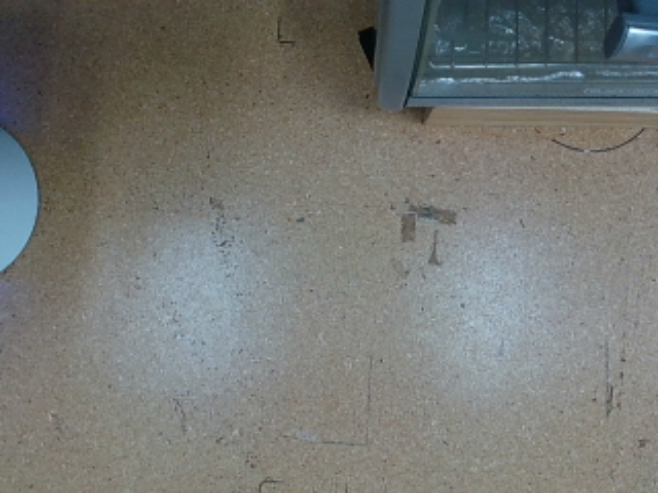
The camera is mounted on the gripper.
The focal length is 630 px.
The distance between the camera and point <75, 216> comes out to 20.3 inches.
From the viewpoint of this photo, point <116, 278> is 20.3 inches away.
The camera is separated from point <492, 298> by 20.2 inches.
Looking through the camera, point <159, 399> is about 20.2 inches away.
From point <116, 278> to point <159, 399> it is 4.1 inches.
From where the picture was taken, point <153, 311> is about 20.3 inches away.
